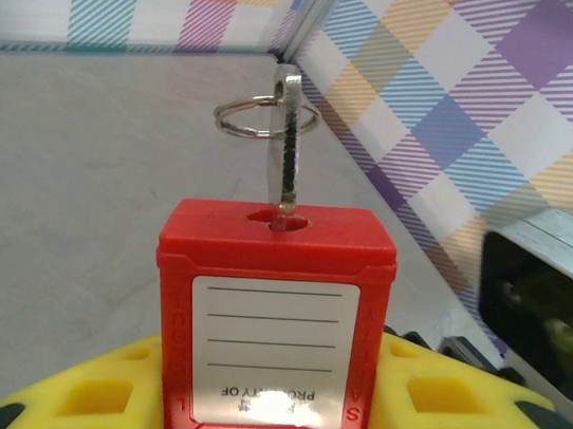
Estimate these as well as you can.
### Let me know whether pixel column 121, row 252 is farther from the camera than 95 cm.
No.

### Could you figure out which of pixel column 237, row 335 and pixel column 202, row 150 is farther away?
Pixel column 202, row 150.

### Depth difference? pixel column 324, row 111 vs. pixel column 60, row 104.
~35.7 cm.

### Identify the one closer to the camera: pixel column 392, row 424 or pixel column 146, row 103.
Pixel column 392, row 424.

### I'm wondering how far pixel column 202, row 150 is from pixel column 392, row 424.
~51.9 cm.

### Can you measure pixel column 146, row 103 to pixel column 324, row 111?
~39.3 cm.

